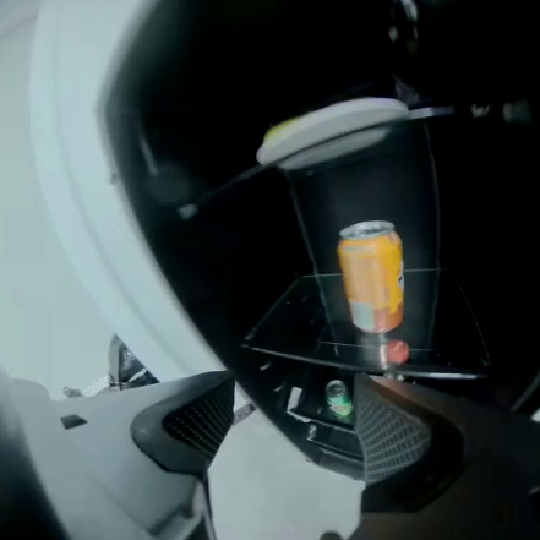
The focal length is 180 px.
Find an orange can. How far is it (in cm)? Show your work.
Pixel: (371, 278)
Endpoints: (343, 279), (402, 275)
Span in pixels = sqrt((402 - 343)^2 + (279 - 275)^2) = 59 px
Physical span: about 6.4 cm
Distance from the camera = focal length * physical span / span in pixels = 180 * 6.4 / 59 = 19.5 cm
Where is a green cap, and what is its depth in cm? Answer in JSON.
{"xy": [338, 398], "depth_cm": 44.4}
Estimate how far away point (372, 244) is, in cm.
16.6
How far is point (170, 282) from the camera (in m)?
0.194
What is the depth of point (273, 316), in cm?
34.0
